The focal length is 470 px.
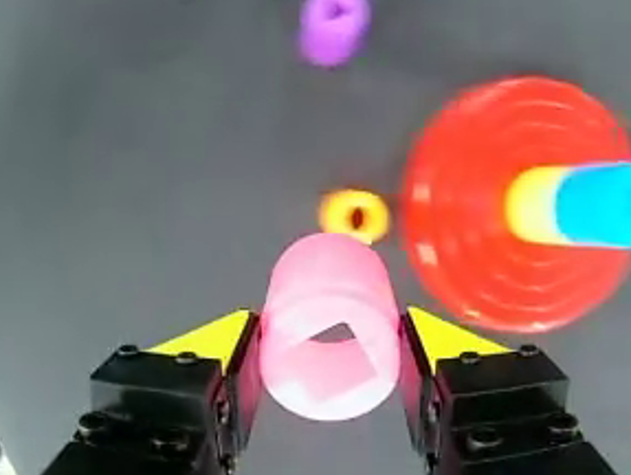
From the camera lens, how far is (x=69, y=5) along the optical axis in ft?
0.92

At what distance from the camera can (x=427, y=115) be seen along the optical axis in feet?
0.94

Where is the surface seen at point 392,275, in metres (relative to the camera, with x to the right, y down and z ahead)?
(0.049, 0.025, 0.296)

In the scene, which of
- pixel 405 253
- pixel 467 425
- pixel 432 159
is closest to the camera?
pixel 467 425

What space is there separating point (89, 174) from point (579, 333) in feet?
1.20

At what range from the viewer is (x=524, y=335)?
0.30 metres

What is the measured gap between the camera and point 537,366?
0.08m

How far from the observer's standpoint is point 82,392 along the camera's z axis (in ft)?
1.03

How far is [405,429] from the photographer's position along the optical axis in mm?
309

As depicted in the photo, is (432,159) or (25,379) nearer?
(432,159)

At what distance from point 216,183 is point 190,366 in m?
0.22

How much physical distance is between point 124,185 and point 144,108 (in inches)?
2.10

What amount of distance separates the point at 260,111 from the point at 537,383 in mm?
249

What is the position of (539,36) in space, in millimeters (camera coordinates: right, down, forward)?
(159, -137, 278)

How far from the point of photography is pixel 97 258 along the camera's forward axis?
0.30 meters

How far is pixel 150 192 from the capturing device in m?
0.29

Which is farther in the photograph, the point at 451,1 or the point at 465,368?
the point at 451,1

